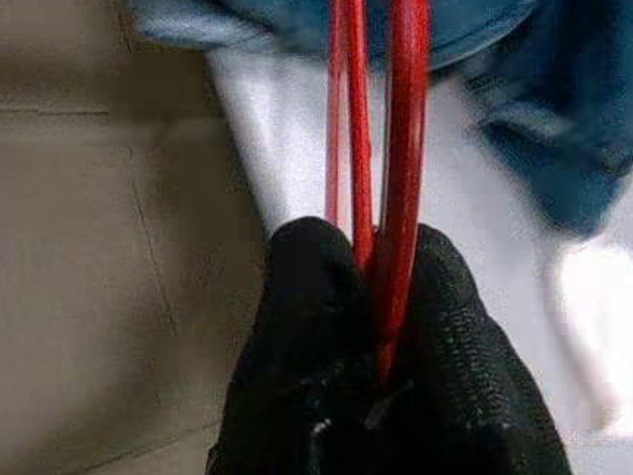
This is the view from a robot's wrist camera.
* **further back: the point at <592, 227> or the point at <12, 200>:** The point at <12, 200>
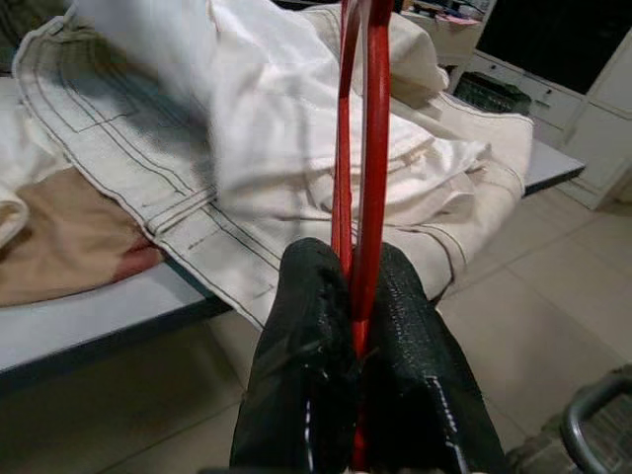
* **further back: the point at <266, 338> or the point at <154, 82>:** The point at <154, 82>
